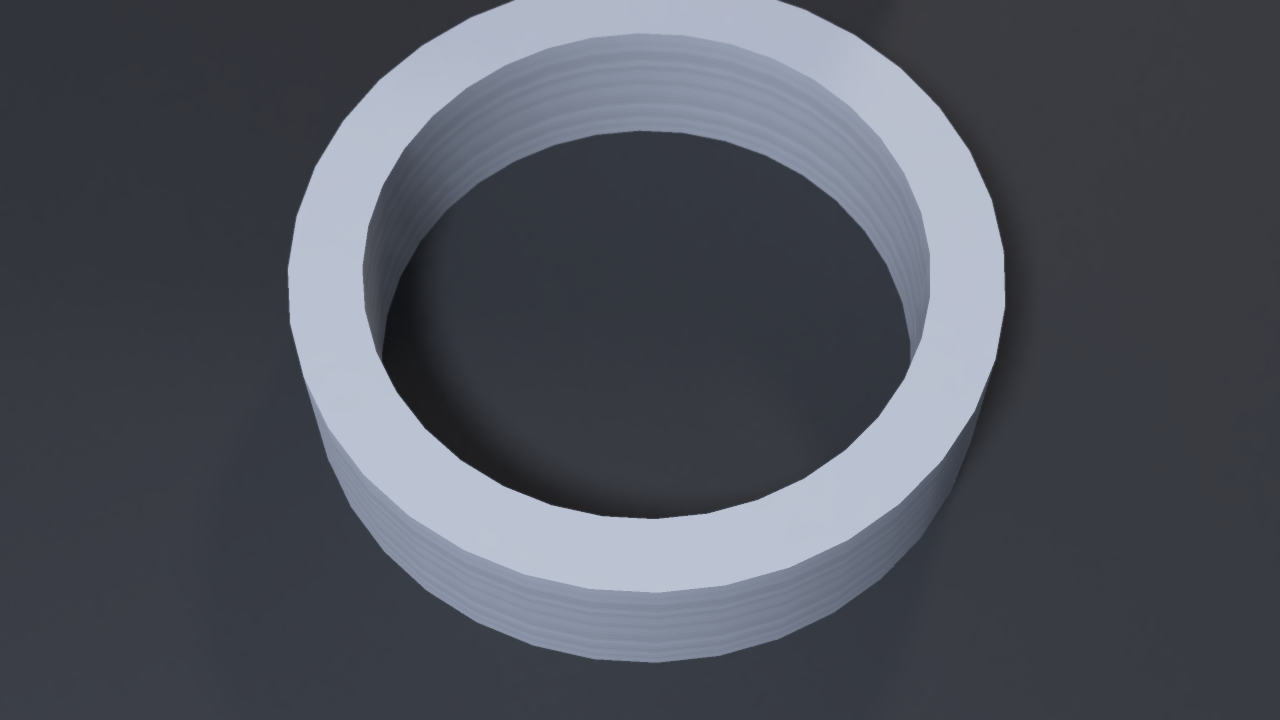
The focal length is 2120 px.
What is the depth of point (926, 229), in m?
0.28
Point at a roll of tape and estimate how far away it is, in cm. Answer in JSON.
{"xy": [659, 84], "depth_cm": 31.2}
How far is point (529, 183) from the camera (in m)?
0.32
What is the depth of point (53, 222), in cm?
31.5
